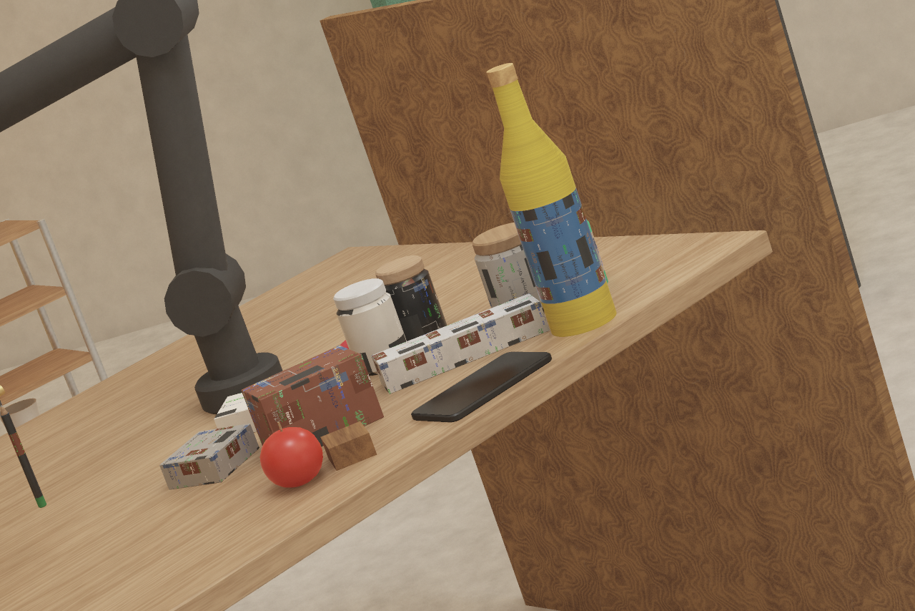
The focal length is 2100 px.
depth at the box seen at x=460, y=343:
2.32m
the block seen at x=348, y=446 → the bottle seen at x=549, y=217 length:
0.34m
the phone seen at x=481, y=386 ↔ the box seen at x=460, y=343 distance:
0.12m
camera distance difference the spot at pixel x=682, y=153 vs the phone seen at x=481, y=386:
0.41m
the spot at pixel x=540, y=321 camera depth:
2.34m
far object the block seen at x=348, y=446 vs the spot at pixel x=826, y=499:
The spot at pixel x=826, y=499
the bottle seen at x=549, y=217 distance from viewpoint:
2.26m
